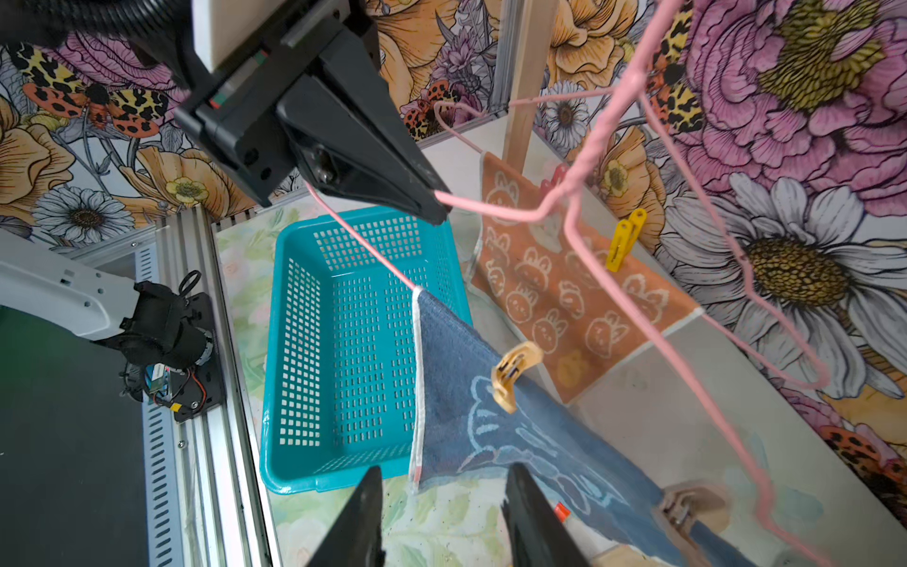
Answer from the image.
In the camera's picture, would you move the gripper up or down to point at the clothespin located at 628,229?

Up.

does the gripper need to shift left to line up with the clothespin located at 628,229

No.

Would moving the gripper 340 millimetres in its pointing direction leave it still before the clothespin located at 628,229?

No.

